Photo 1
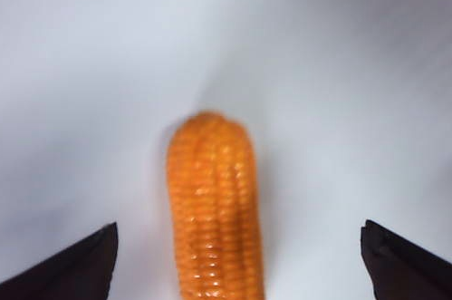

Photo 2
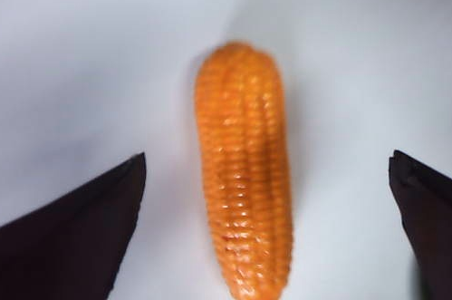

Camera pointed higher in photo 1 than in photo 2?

yes

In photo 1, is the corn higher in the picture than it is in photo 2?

no

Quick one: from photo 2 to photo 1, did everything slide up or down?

down

